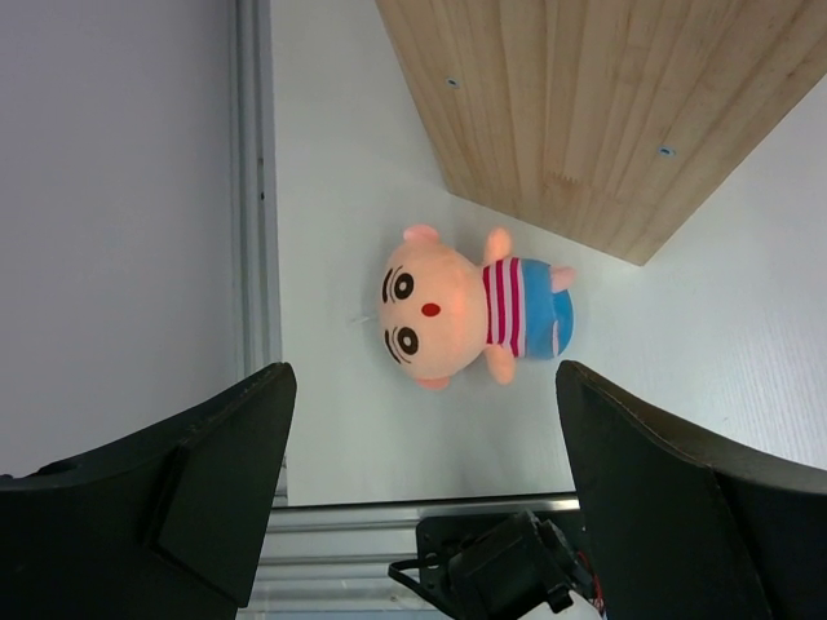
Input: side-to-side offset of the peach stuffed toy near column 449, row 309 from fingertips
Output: Right by 20 mm
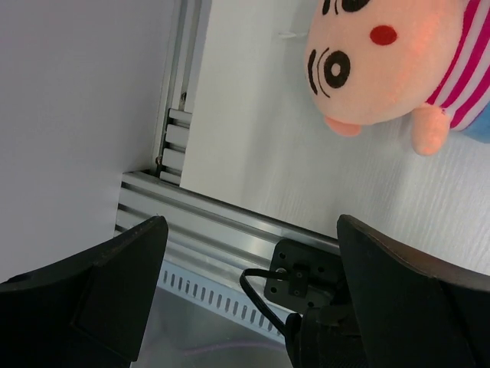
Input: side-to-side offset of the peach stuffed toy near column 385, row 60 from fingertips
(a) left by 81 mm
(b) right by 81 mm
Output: b
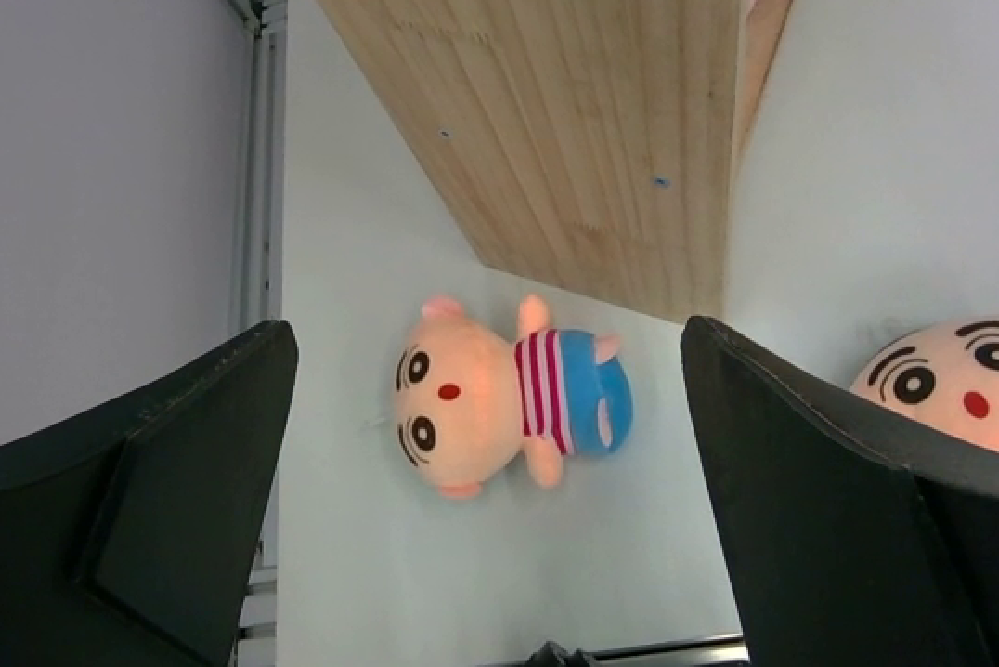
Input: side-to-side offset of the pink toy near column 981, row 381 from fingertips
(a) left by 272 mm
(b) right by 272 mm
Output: b
